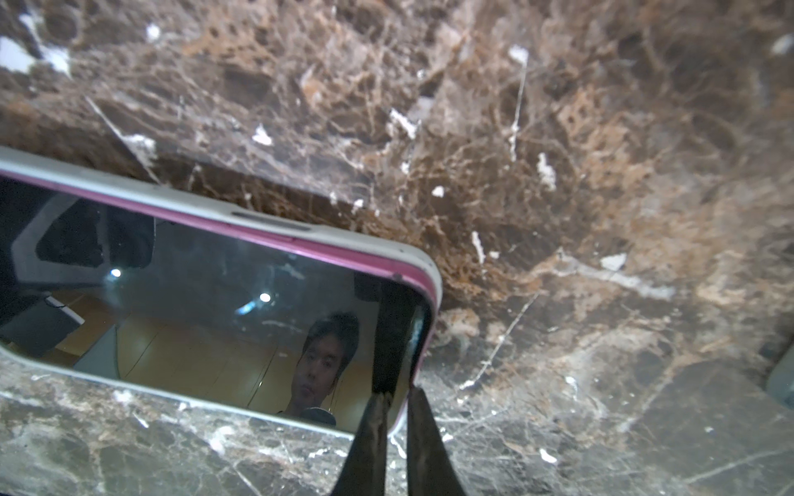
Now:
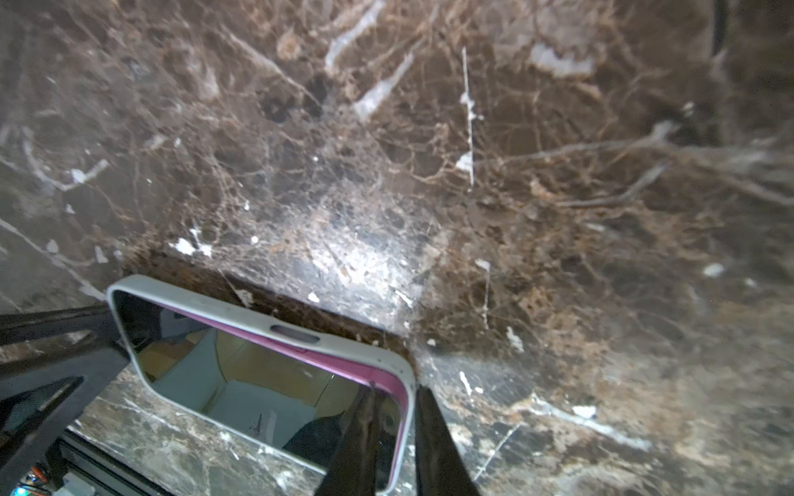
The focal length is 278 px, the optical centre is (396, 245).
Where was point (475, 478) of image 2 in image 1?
[478, 376]
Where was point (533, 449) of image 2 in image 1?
[549, 323]
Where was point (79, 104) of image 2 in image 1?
out of view
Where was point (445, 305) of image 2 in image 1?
[461, 128]
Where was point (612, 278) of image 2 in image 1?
[673, 65]
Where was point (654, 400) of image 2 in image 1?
[688, 234]
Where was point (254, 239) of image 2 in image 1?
[154, 32]
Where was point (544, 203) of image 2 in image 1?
out of view
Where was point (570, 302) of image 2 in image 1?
[620, 107]
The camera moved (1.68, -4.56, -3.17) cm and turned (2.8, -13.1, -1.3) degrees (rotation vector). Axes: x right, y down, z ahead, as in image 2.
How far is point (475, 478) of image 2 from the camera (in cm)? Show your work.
Same point in image 1: (478, 376)
Lens distortion: small, but non-square pixels can throw off triangulation
Depth by eye ≈ 12.4 cm
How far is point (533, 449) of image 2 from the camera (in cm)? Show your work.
Same point in image 1: (549, 323)
Lens distortion: small, but non-square pixels can throw off triangulation
Depth by eye ≈ 11.1 cm
